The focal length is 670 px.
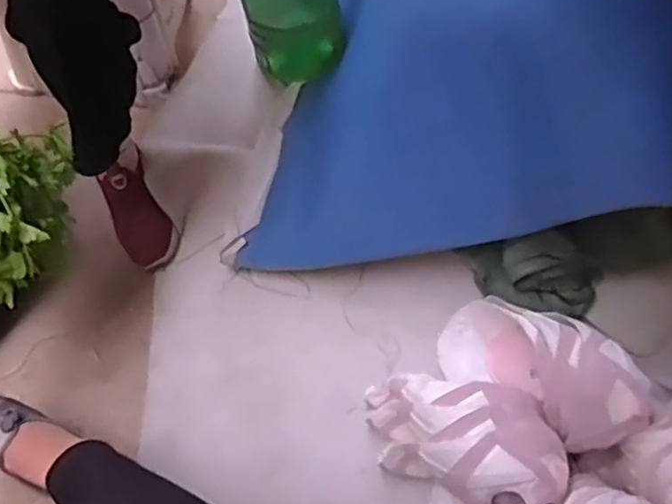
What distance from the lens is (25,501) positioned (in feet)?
2.712

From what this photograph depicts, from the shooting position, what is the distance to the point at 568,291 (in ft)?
3.118

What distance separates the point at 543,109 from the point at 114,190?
613 mm

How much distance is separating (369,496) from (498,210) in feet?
1.362

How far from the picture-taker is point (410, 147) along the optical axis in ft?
3.136

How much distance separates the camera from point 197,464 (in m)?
0.820

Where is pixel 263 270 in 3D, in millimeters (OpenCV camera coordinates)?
(-111, 27, 986)

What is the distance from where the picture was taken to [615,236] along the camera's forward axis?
87.0 cm

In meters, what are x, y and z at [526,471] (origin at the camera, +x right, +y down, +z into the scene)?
(0.194, 0.226, 0.689)

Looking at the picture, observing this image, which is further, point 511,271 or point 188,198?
point 188,198

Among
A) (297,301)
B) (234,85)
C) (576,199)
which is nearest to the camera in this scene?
(576,199)

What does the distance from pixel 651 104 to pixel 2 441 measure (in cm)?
89.6

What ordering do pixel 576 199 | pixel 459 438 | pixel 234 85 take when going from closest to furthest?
1. pixel 459 438
2. pixel 576 199
3. pixel 234 85

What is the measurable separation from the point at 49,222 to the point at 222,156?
35.7 centimetres

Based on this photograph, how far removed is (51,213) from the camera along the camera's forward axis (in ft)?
2.531

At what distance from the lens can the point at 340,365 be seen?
0.920 meters

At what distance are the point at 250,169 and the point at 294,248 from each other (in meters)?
0.161

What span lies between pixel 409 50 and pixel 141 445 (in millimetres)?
660

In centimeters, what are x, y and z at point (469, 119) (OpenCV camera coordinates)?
(17.9, -17.8, 91.9)

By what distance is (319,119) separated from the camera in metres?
1.040

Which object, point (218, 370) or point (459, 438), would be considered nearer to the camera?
point (459, 438)

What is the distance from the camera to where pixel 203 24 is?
4.209 ft

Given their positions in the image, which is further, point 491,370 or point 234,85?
point 234,85
